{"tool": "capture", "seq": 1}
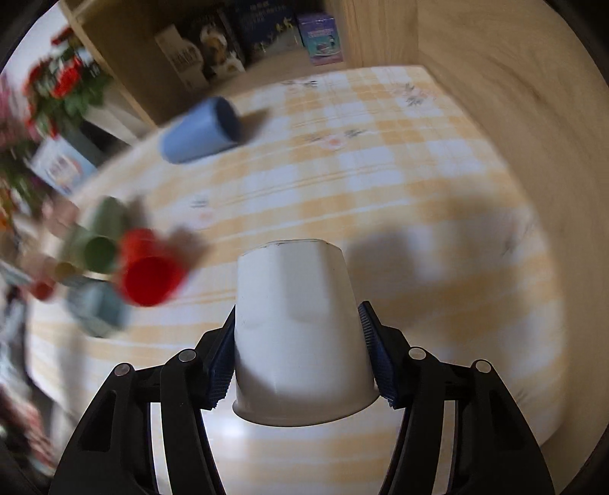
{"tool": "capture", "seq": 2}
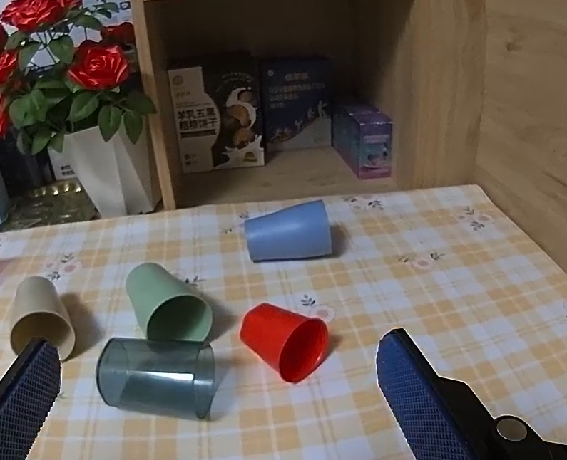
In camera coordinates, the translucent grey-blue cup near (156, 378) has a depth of 340 mm.
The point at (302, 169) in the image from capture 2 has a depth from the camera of 891 mm.
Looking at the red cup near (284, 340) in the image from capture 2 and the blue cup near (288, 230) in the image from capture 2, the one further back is the blue cup.
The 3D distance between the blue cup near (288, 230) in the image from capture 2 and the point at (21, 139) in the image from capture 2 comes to 426 mm.
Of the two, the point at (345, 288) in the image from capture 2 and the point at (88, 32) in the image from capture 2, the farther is the point at (88, 32) in the image from capture 2.
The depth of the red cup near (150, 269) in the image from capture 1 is 195 mm.
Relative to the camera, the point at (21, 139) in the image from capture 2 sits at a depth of 575 mm.
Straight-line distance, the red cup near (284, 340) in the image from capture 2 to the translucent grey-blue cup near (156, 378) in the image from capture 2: 114 mm.
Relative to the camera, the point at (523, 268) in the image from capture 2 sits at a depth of 543 mm.
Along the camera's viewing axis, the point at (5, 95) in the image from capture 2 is 533 mm out.
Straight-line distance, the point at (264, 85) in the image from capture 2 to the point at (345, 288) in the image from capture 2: 532 mm.
